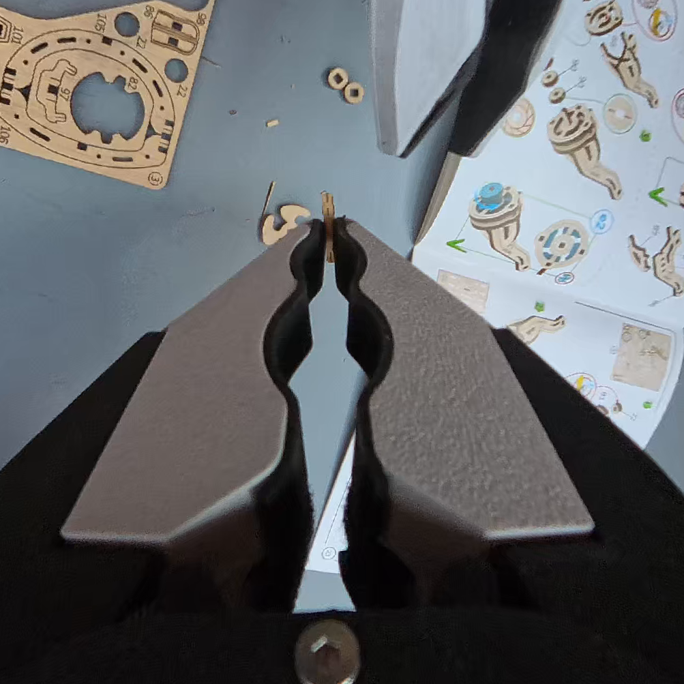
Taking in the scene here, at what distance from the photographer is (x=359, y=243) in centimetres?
11.9

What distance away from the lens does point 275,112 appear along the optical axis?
191mm

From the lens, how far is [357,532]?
25.6 centimetres

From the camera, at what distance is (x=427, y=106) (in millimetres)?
101

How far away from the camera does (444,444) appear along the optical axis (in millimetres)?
78

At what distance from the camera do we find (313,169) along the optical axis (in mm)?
201

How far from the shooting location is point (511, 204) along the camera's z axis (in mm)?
206

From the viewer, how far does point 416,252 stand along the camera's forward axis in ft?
0.720

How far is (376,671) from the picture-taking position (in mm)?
54
